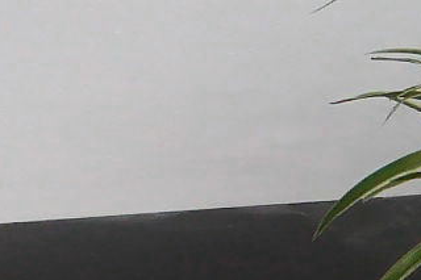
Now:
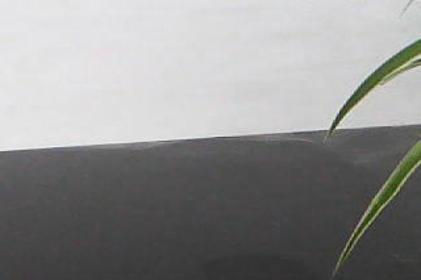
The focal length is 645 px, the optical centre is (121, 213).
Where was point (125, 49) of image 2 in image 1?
[129, 128]
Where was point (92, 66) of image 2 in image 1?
[97, 144]
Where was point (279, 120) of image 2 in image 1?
[275, 191]
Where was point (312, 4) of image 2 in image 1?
[305, 86]
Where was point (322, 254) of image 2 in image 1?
out of view
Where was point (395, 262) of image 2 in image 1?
out of view
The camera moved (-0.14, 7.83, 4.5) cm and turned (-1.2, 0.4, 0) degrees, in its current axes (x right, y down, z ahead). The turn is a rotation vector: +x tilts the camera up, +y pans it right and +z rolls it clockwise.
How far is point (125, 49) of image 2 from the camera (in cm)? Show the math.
Same point in image 1: (129, 128)
Lens distortion: small
With the camera's turn undone = (129, 128) rotated by (1.2, -0.4, 0) degrees = (125, 114)
Disparity in y = 114 - 49 = 65 px
Pixels from centre = 114 - 213 = -99 px
Depth = (focal length × move down - pixels from centre × move ahead) / disparity = (645 × 7.83 - (-99) × 4.5) / 65 = (5050.35 - (-445.5)) / 65 = 5495.85 / 65 = 84.6 cm
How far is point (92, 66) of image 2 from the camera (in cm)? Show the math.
Same point in image 1: (97, 144)
Lens distortion: small
With the camera's turn undone = (97, 144) rotated by (1.2, -0.4, 0) degrees = (92, 130)
Disparity in y = 130 - 66 = 64 px
Pixels from centre = 130 - 213 = -83 px
Depth = (focal length × move down - pixels from centre × move ahead) / disparity = (645 × 7.83 - (-83) × 4.5) / 64 = (5050.35 - (-373.5)) / 64 = 5423.85 / 64 = 84.7 cm
